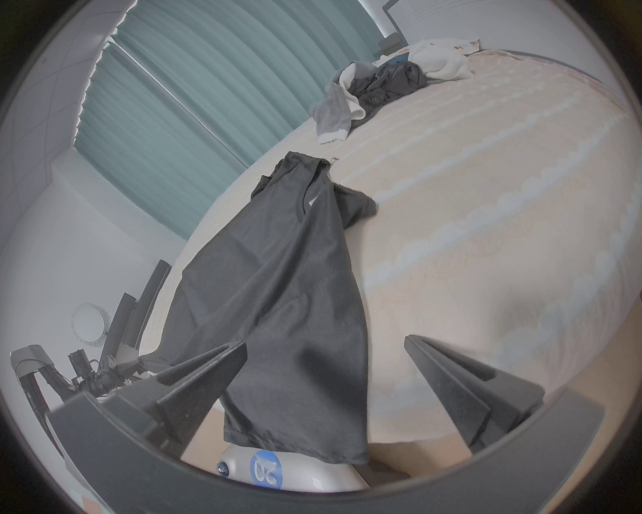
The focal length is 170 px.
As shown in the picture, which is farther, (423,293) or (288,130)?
(288,130)

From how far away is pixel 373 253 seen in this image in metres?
0.127

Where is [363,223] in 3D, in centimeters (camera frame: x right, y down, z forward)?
(3.9, -3.0, 15.2)

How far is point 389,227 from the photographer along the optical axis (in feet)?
0.433

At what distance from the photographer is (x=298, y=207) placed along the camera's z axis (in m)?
0.241

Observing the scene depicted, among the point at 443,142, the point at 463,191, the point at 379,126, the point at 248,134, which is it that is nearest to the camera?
the point at 463,191

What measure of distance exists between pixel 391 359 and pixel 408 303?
1.31 inches

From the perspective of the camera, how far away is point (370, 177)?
18.9 centimetres

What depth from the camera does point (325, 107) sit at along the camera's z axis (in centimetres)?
32.5

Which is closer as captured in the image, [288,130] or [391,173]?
[391,173]

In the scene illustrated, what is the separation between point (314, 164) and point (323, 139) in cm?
16.2

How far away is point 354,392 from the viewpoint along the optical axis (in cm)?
8.2

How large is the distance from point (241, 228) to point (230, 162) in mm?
1611

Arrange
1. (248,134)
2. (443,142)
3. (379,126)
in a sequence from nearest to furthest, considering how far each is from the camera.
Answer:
(443,142), (379,126), (248,134)

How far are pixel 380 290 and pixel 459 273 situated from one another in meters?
0.049

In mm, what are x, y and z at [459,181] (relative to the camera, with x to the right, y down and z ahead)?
(115, -62, 112)

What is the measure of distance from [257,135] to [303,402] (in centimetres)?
182.9

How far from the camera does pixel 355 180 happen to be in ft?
0.664

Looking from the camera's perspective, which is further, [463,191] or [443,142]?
[443,142]

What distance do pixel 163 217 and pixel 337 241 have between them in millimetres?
2764

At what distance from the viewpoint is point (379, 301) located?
10.4cm

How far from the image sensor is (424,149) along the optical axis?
0.160 m

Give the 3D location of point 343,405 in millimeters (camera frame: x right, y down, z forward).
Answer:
(13, 83, 79)
